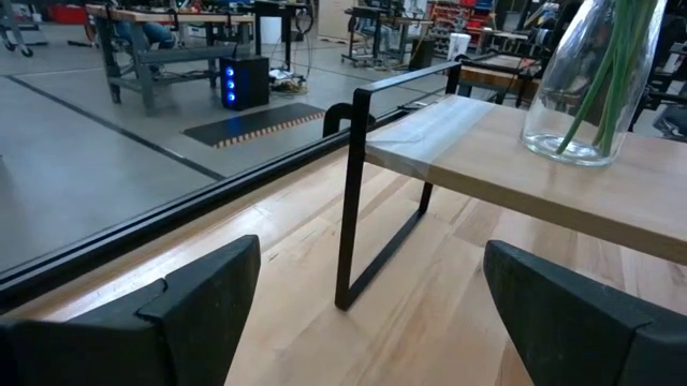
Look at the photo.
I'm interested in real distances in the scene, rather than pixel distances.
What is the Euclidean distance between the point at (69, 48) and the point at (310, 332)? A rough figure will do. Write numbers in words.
six hundred fifty-two centimetres
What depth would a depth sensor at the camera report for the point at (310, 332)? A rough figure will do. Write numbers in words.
twenty-seven centimetres
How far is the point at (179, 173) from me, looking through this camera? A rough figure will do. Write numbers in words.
two hundred twenty-six centimetres
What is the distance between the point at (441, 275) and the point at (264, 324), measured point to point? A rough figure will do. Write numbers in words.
seventeen centimetres
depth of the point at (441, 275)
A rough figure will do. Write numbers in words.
thirty-four centimetres
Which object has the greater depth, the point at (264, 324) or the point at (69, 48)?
the point at (69, 48)
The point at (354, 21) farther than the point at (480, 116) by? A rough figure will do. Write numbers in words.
four hundred eighty-five centimetres
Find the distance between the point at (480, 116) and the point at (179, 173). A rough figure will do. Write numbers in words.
two hundred thirty centimetres
